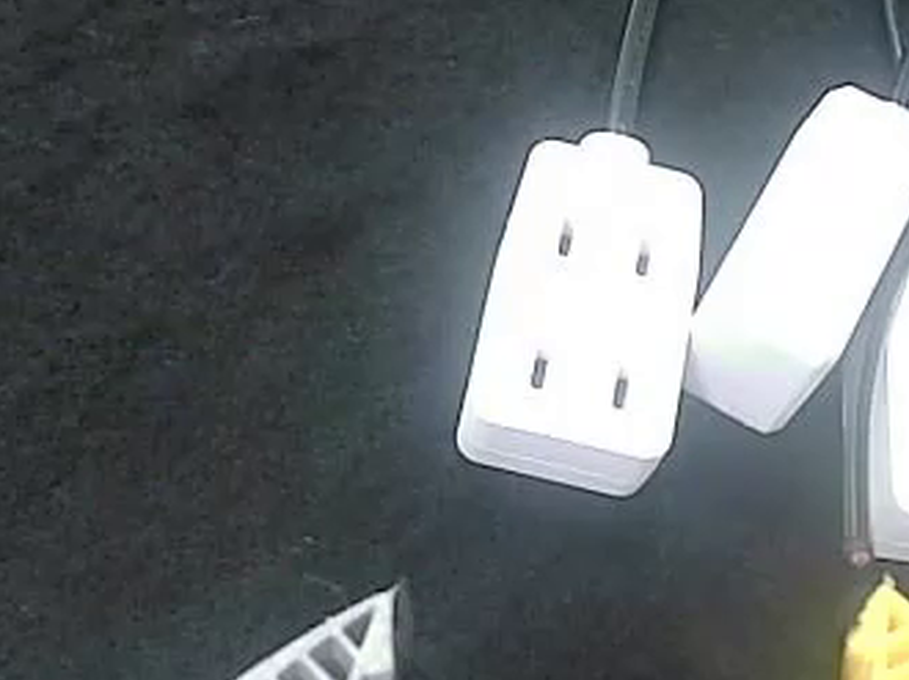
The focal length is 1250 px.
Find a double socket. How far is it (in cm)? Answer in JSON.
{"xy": [574, 312], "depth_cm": 17.8}
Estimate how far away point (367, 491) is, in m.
0.19
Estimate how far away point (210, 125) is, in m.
0.20
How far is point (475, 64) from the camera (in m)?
0.21
